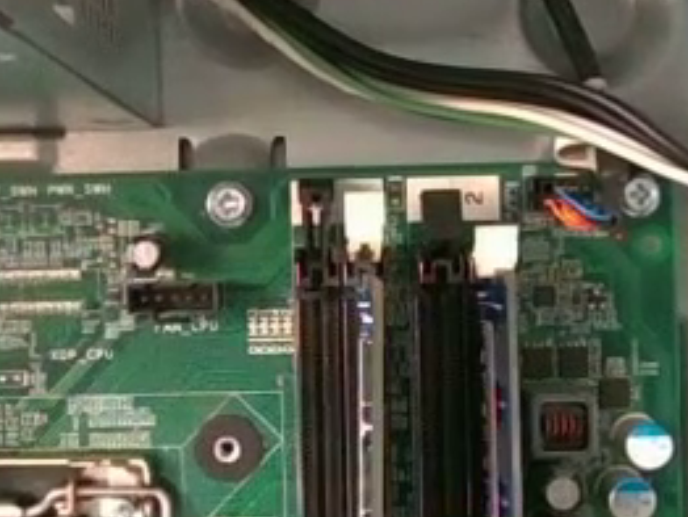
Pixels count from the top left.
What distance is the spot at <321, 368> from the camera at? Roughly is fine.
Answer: 176 mm
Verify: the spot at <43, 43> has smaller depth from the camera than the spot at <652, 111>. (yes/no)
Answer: Yes
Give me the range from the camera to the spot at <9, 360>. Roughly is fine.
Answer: 185 mm
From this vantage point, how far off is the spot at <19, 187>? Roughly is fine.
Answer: 185 mm
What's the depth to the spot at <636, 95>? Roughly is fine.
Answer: 195 mm
